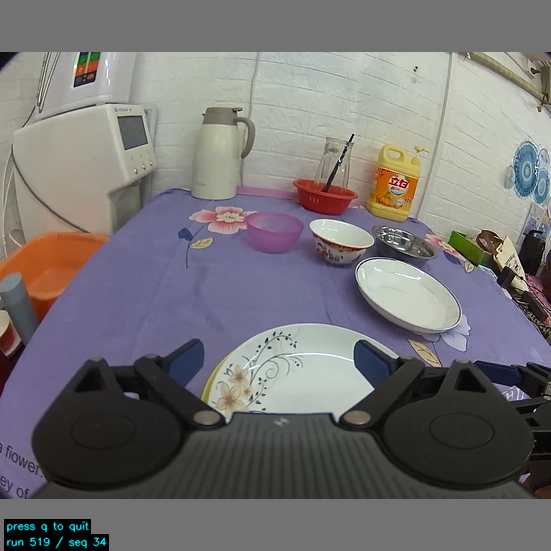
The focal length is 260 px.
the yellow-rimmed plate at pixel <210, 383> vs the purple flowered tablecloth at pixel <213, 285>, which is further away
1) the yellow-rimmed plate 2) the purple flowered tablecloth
2
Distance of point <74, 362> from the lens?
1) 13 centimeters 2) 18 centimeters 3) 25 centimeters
2
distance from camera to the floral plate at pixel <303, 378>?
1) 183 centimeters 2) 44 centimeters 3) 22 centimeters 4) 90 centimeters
3
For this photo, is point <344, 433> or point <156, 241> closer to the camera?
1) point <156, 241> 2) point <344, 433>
2
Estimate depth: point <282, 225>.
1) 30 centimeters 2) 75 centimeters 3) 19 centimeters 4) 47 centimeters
4
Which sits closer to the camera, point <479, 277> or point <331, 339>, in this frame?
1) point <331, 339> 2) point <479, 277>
1
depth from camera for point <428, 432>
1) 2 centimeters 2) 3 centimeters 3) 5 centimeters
3
